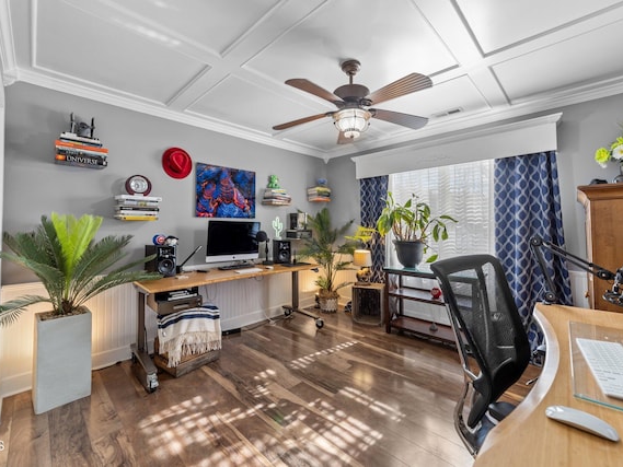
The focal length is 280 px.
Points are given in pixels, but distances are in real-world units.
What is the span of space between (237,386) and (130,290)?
139 centimetres

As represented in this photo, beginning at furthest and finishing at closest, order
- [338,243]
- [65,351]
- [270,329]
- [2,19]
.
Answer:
[338,243] > [270,329] > [65,351] > [2,19]

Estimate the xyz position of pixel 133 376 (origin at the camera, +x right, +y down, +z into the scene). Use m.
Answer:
(-1.48, 1.19, 2.38)

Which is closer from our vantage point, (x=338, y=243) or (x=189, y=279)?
(x=189, y=279)

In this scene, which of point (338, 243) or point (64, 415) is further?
point (338, 243)

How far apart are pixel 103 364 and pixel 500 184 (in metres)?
4.18

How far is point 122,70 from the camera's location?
2245 mm

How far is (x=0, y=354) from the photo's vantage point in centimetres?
212

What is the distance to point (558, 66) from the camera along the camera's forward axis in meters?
2.12

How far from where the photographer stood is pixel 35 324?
1.98 meters

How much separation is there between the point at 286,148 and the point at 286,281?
190 cm

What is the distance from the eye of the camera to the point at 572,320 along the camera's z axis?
131cm

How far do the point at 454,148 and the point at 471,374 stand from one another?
275 centimetres

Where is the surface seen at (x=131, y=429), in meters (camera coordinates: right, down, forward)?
(-1.09, 1.19, 1.75)

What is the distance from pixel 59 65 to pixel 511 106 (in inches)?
155

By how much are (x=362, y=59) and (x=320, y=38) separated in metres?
0.39

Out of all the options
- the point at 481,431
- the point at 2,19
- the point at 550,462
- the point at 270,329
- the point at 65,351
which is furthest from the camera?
the point at 270,329

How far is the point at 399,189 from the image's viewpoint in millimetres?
3835

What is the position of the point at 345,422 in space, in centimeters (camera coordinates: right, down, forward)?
(22, 120, 179)

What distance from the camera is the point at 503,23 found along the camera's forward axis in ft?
5.56

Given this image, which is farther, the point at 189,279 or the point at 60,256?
the point at 189,279

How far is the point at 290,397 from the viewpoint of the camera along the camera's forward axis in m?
2.06

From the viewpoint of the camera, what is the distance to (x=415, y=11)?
63.4 inches
